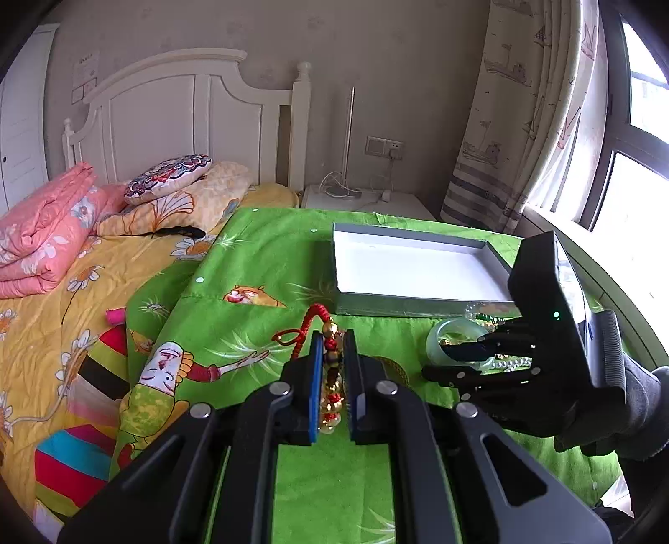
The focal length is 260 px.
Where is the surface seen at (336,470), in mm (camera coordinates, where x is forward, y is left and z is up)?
(151, -2, -144)

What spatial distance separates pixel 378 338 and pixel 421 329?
0.05m

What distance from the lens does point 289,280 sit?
32.3cm

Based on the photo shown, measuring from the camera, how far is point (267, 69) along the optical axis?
807 millimetres

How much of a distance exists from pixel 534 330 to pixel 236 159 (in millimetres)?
1184

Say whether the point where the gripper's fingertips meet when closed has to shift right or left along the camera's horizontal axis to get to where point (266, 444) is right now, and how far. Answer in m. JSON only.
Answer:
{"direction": "left", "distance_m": 0.017}

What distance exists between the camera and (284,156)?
3.373ft

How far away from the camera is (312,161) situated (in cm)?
107.0

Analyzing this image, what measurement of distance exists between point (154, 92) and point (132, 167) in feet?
1.34

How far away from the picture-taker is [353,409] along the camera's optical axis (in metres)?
0.07

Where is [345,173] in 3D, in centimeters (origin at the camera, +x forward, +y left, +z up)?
(103.6, -5.2, 43.3)

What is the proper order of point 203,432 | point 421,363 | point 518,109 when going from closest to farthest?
point 203,432 → point 421,363 → point 518,109

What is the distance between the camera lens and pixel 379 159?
107.5cm

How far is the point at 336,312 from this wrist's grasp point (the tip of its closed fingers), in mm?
149

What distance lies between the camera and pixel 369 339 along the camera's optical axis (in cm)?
25.9

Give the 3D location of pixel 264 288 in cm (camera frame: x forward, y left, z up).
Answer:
(30.7, 8.4, -1.5)

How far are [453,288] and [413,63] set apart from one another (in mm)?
1059

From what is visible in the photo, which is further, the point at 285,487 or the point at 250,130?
the point at 250,130

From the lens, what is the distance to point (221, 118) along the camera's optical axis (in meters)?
0.89

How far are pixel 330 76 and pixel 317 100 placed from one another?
12.4 centimetres

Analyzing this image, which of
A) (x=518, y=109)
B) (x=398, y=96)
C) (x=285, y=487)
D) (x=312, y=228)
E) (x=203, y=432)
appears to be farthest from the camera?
(x=398, y=96)

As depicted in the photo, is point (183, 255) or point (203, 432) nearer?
point (203, 432)

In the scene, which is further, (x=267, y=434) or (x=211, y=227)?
(x=211, y=227)

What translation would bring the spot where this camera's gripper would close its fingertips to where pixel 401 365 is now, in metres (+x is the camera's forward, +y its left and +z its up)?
(0.104, -0.066, -0.052)

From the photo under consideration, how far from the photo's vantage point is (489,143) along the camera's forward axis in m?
0.72

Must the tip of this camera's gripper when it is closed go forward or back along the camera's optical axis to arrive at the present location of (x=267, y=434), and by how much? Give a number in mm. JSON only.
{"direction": "back", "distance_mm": 74}

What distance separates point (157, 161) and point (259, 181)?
55.5 cm
